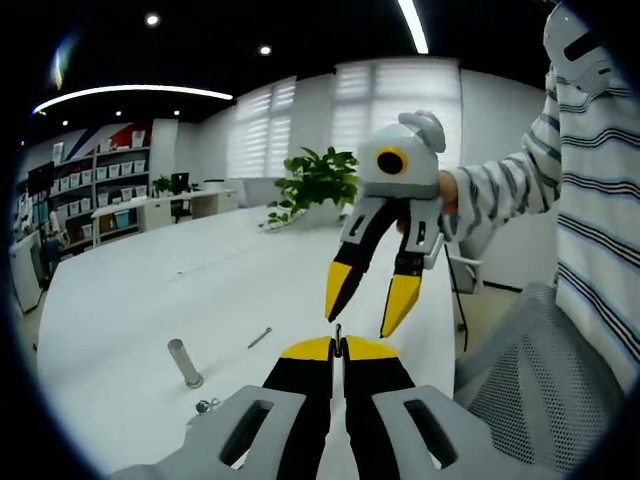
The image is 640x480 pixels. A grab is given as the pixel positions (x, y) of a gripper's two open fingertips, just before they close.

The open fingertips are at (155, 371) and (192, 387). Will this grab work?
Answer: No

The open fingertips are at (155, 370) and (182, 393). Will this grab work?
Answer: No

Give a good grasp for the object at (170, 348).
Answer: [[169, 369], [198, 356]]

